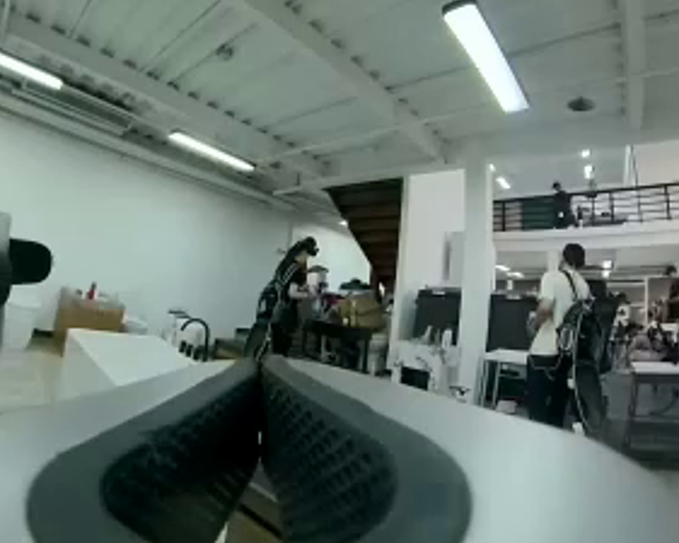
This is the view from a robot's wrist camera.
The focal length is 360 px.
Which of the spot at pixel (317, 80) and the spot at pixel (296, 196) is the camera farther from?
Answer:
spot at pixel (296, 196)
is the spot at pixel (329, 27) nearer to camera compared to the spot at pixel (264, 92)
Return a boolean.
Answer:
true
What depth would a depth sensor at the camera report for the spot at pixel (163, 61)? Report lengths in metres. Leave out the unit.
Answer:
2.76
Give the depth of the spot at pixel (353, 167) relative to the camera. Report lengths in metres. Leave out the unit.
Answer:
4.88
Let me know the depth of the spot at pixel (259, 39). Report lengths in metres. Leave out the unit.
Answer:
2.46
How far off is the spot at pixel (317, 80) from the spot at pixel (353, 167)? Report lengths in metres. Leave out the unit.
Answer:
1.90
